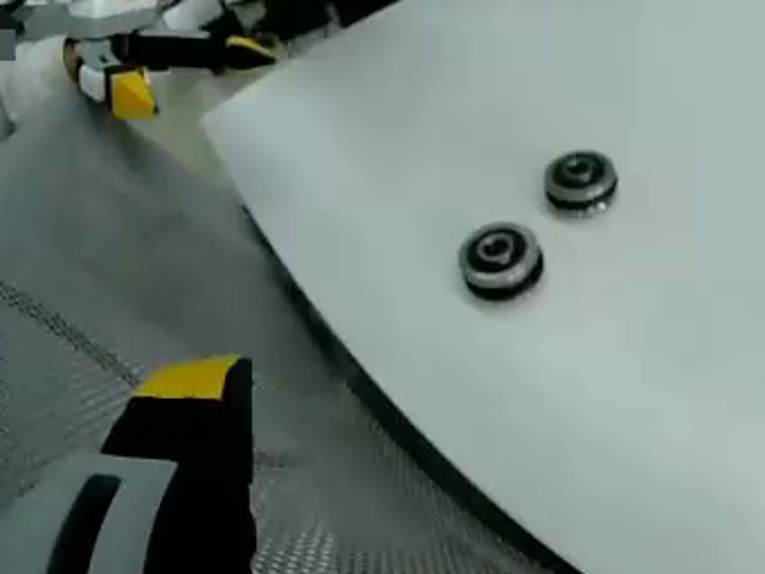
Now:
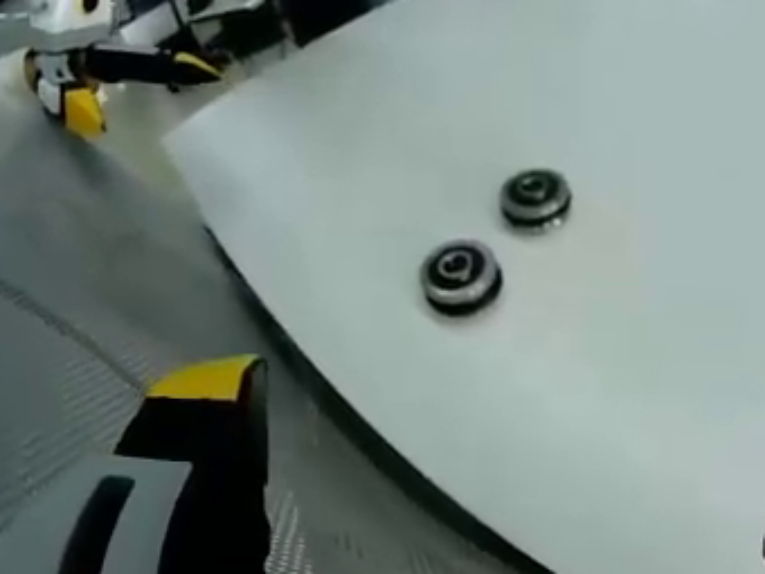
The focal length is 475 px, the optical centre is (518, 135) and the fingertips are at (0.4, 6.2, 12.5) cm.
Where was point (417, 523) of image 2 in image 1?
[443, 512]
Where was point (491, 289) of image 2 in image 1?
[532, 274]
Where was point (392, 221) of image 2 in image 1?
[433, 205]
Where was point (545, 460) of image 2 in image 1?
[578, 452]
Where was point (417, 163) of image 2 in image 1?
[459, 144]
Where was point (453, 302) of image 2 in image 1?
[491, 286]
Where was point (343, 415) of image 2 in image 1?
[373, 398]
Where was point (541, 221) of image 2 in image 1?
[585, 205]
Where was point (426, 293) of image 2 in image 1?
[464, 277]
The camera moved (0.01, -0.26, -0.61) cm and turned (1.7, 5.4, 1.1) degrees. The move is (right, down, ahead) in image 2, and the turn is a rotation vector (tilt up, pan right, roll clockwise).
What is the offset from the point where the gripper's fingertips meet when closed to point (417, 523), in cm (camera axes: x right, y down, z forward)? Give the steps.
Same point in image 1: (443, 512)
Lens distortion: too large to triangulate
Depth ≈ 14.9 cm
Right of the camera ≈ -4.3 cm
Down from the camera ≈ 16.5 cm
Offset = (right, down, depth) - fingertips = (-4.3, 16.5, 14.9) - (0.4, 6.2, 12.5) = (-4.7, 10.3, 2.4) cm
If I closed now, would that point be between the fingertips? no
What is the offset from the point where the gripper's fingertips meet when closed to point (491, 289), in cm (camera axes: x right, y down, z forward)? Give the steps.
Same point in image 1: (532, 274)
Lens distortion: small
Corrected for the turn = (532, 274) rotated by (-1.7, -5.4, -1.1) degrees = (490, 290)
Disparity in x = 490 - 491 = -1 px, too small to triangulate
Depth ≈ 23.5 cm
Right of the camera ≈ -1.4 cm
Down from the camera ≈ 7.9 cm
Offset = (right, down, depth) - fingertips = (-1.4, 7.9, 23.5) - (0.4, 6.2, 12.5) = (-1.8, 1.7, 11.0) cm
If I closed now, would that point be between the fingertips? no
